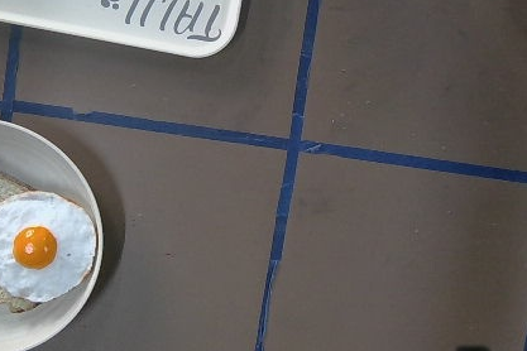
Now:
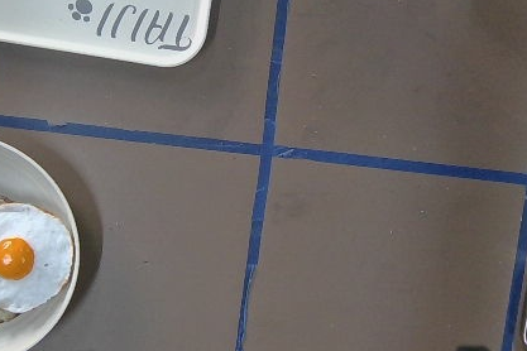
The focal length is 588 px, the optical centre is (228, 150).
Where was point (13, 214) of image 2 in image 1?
[36, 202]
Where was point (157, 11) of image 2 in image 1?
[187, 1]
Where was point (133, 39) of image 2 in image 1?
[162, 29]
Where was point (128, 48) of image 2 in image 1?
[156, 37]
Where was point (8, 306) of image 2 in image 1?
[28, 295]
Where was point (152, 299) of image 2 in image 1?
[173, 292]
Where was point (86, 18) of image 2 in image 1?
[115, 5]
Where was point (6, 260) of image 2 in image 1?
[29, 249]
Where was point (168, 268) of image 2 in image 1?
[191, 261]
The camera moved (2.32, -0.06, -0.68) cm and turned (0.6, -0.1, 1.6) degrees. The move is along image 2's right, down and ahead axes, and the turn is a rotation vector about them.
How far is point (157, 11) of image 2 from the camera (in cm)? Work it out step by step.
Same point in image 1: (187, 1)
Lens distortion: small
Without the rotation = (187, 1) rotated by (-0.6, 0.1, -1.6) degrees = (184, 9)
Parallax in x = 184 - 157 = 27 px
Pixels from centre = 184 - 228 = -44 px
Depth = (focal length * move right - pixels from centre * move ahead) / parallax = (588 * 2.32 - (-44) * (-0.68)) / 27 = (1364.16 - 29.92) / 27 = 1334.24 / 27 = 49.4 cm
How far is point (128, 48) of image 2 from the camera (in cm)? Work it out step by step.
Same point in image 1: (156, 37)
Lens distortion: small
Without the rotation = (156, 37) rotated by (-0.6, 0.1, -1.6) degrees = (154, 45)
Parallax in x = 154 - 128 = 26 px
Pixels from centre = 154 - 228 = -74 px
Depth = (focal length * move right - pixels from centre * move ahead) / parallax = (588 * 2.32 - (-74) * (-0.68)) / 26 = (1364.16 - 50.32) / 26 = 1313.84 / 26 = 50.5 cm
